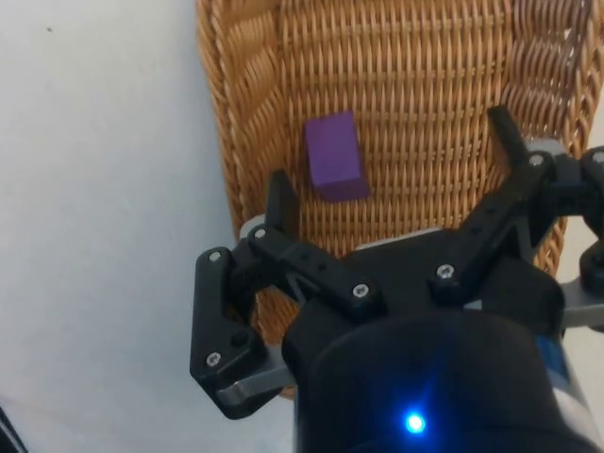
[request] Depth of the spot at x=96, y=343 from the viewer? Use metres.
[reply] 0.489m
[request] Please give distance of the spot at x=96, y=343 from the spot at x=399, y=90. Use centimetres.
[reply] 32.9cm
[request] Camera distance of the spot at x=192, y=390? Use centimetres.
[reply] 51.4cm
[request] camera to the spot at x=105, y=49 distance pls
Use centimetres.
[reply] 34.7cm
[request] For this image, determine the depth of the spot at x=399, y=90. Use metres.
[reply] 0.335m
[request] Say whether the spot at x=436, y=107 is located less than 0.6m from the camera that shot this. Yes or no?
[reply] Yes
